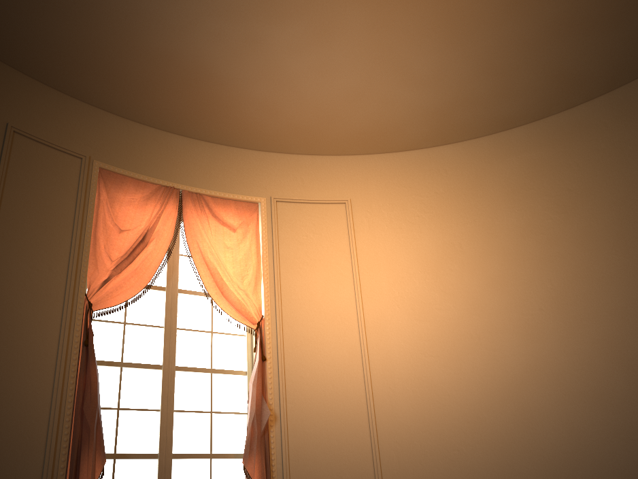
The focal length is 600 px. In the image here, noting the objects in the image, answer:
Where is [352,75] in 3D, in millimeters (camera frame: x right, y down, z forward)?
(262, -1263, 4710)

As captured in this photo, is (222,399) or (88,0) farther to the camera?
(222,399)

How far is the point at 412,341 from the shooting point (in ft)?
15.5

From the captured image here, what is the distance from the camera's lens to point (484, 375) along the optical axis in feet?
14.8

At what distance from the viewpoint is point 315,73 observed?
467 centimetres

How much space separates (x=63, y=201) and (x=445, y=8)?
297cm

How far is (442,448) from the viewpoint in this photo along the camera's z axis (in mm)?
4312

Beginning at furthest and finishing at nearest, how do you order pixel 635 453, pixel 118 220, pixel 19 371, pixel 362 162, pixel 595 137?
pixel 362 162 → pixel 595 137 → pixel 118 220 → pixel 635 453 → pixel 19 371

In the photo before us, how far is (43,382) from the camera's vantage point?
370cm

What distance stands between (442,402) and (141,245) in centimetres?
251

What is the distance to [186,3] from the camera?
4.05 meters

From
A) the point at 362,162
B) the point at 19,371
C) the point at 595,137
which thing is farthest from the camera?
the point at 362,162

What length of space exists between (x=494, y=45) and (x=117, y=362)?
141 inches

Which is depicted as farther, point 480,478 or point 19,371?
point 480,478

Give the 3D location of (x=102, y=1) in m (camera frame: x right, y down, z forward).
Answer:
(-1.38, -1.52, 4.00)

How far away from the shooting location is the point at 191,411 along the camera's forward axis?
4.34 m

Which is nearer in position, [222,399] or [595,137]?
[222,399]

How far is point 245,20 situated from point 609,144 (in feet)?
10.0

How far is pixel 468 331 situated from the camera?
15.4 ft

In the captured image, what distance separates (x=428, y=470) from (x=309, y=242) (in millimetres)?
2036

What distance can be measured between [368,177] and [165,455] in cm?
287

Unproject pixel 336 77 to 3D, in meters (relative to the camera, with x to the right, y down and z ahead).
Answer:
(0.14, -1.25, 4.72)

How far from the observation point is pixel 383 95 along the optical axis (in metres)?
4.92
